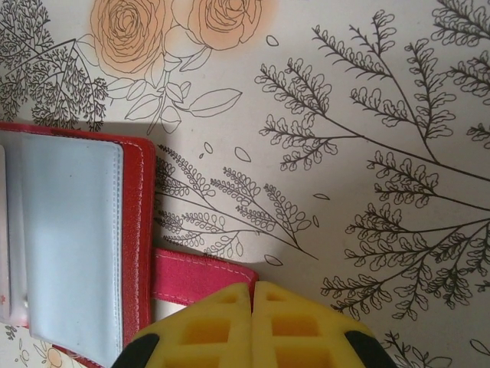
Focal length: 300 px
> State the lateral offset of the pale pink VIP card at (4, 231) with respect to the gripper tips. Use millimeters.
left 116 mm
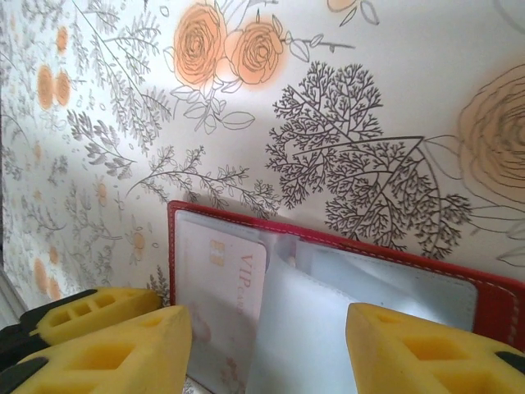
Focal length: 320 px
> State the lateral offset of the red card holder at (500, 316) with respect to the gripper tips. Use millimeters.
right 66 mm
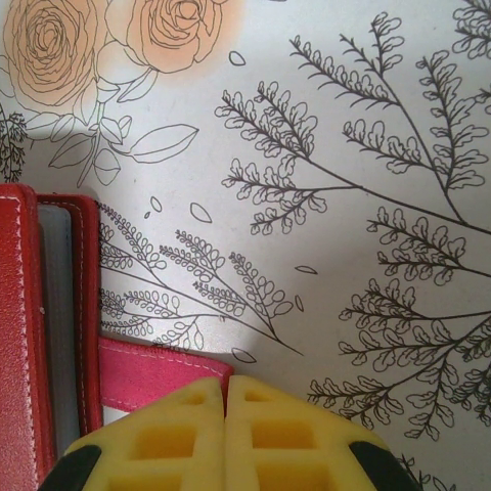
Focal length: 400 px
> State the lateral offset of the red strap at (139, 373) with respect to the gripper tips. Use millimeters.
left 23 mm
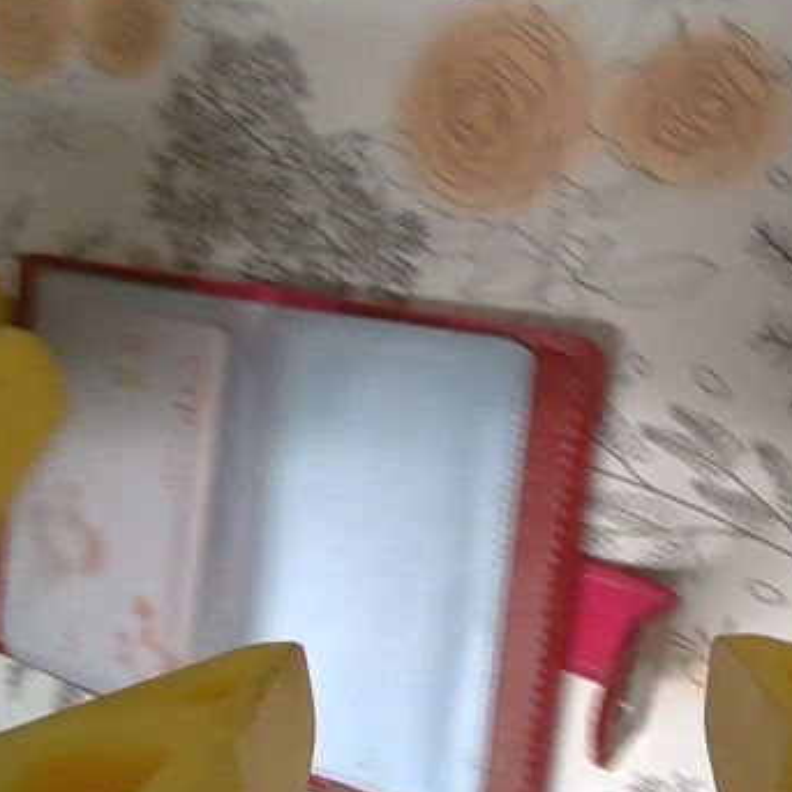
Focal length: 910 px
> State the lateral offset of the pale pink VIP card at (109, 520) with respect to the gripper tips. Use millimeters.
left 94 mm
